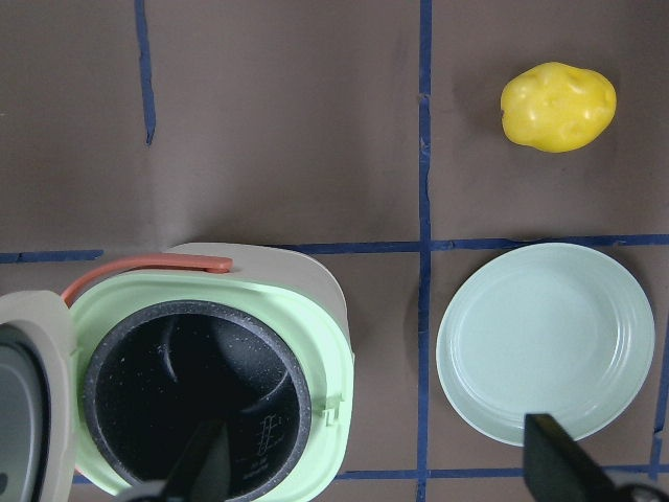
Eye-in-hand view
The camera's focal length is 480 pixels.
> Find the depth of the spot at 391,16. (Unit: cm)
I'd say 41.1 centimeters.
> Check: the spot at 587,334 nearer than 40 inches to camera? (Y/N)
Y
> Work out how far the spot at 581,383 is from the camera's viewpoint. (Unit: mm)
Close to 461 millimeters.
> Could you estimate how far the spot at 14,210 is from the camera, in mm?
It's 447 millimeters away.
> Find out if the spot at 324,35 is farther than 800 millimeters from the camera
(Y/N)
N
